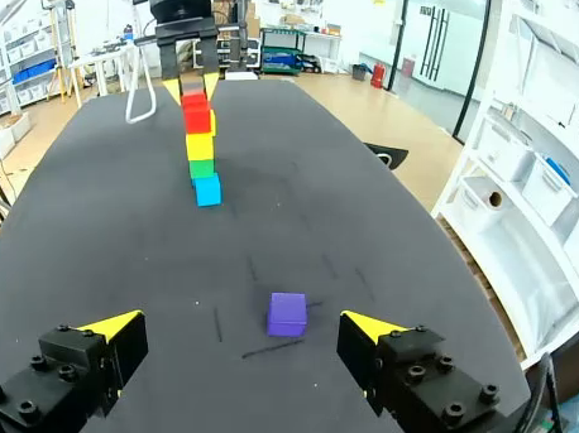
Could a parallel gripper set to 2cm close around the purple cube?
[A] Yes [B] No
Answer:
B
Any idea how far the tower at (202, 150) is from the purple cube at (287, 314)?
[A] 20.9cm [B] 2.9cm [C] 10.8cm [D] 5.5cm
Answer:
A
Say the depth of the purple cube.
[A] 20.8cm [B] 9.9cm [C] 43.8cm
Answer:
A
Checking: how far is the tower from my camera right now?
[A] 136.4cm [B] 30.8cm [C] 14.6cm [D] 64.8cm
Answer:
B
